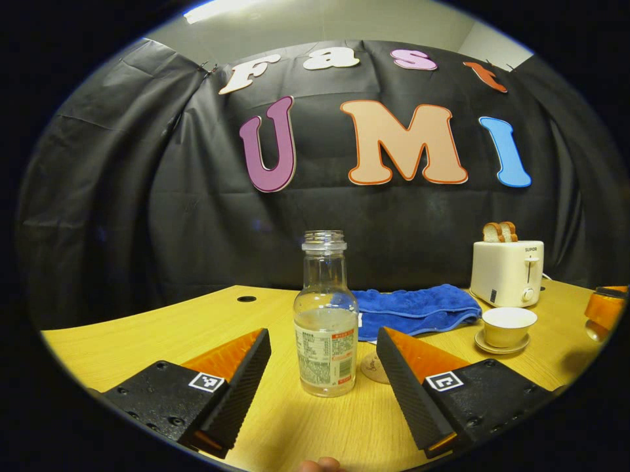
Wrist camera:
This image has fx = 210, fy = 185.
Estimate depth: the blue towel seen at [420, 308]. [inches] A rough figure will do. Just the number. 14
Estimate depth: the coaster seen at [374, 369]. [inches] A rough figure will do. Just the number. 8
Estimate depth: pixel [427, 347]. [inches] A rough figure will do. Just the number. 4
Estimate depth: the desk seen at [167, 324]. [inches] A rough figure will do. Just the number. 13
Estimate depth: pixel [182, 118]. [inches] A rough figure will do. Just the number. 26
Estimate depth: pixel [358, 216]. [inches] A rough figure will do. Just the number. 21
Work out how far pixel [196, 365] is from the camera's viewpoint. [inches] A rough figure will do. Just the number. 3
